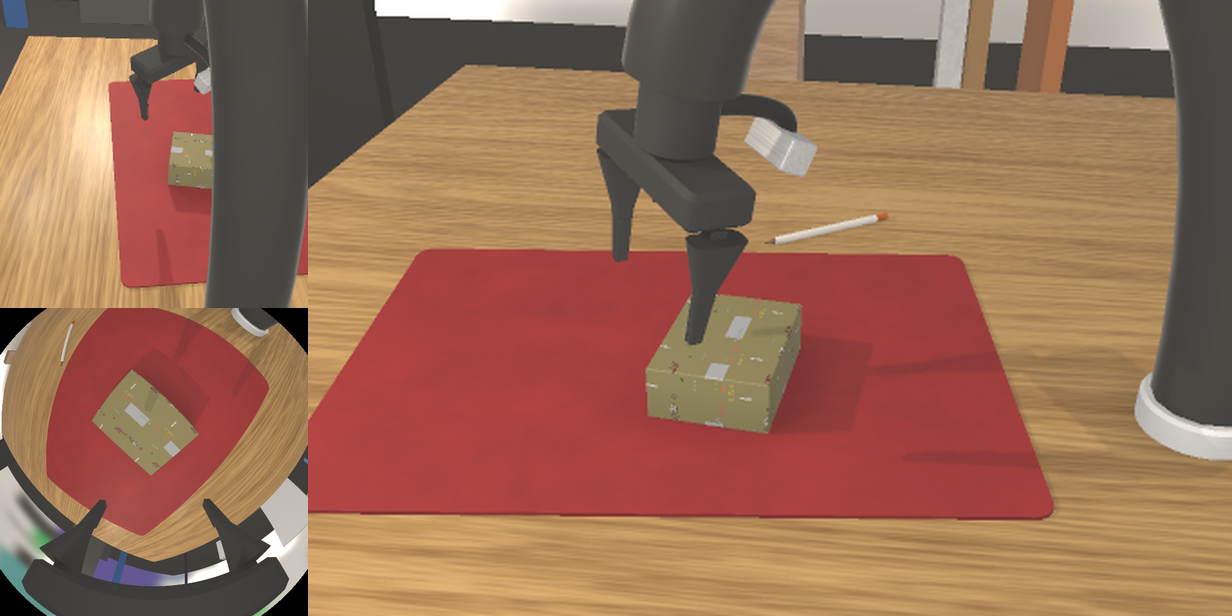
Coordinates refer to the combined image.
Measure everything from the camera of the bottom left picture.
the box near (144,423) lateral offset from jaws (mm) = left 13
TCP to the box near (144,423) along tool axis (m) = 0.05
